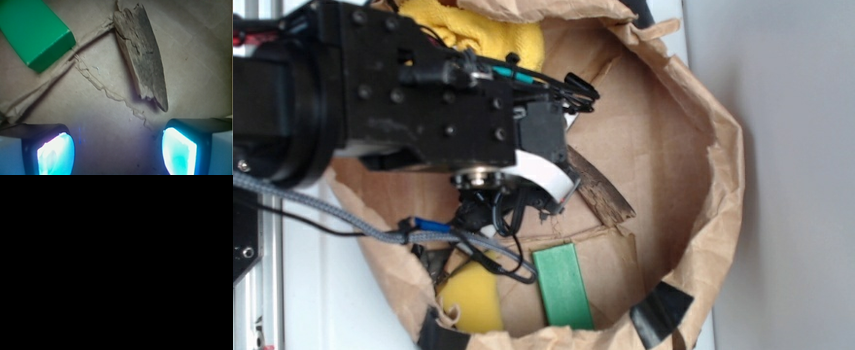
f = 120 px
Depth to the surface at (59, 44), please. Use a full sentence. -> The z-distance from the camera to the surface at (59, 44) is 6.6 cm.
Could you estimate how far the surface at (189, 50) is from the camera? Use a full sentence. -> From where the picture was taken, the surface at (189, 50) is about 8.7 cm away.
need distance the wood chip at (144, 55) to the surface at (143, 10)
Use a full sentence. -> The wood chip at (144, 55) and the surface at (143, 10) are 3.1 cm apart.
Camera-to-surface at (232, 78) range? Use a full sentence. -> The estimated depth of the surface at (232, 78) from the camera is 8.5 cm.
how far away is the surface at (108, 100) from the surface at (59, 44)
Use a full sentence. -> A straight line from the surface at (59, 44) to the surface at (108, 100) would be 4.5 cm long.
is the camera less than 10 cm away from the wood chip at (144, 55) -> yes
